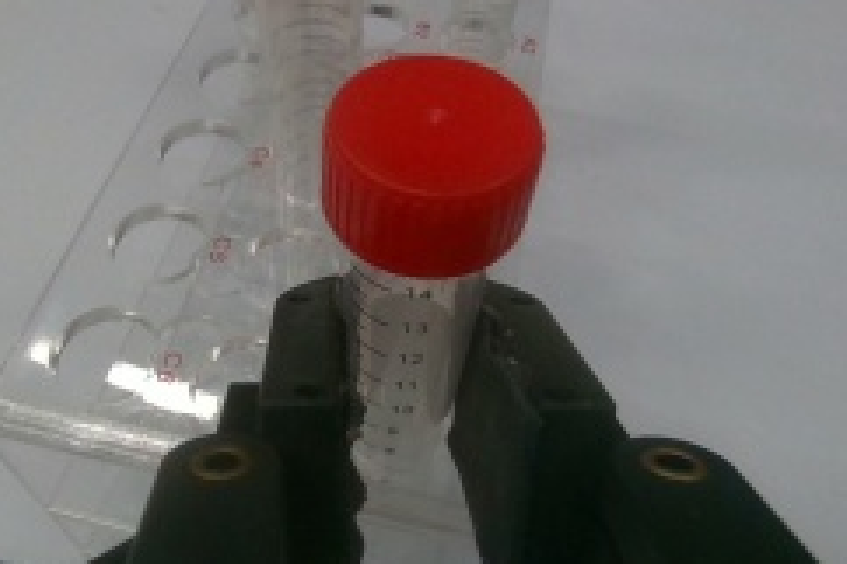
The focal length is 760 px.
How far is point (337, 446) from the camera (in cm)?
7.5
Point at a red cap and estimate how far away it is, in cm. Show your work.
Position in the image: (435, 138)
Edge pixels: (432, 57), (432, 274)
Apparent span = 274 - 57 = 217 px
True span ≈ 2.0 cm
Depth = focal length × true span / apparent span = 760 × 2.0 / 217 = 7.0 cm
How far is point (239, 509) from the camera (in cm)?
6.5
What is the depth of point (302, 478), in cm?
7.6
